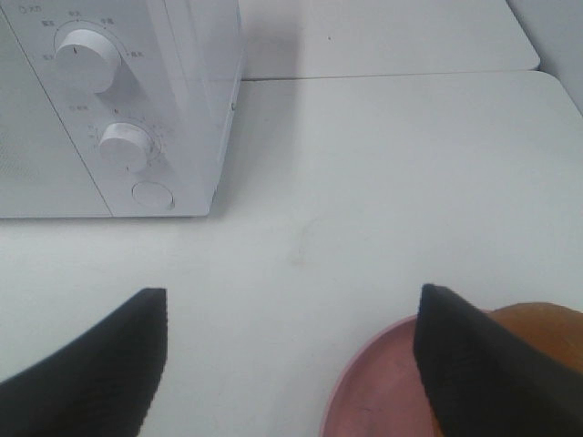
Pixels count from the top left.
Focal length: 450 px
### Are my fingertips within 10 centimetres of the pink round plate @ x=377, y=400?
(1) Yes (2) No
2

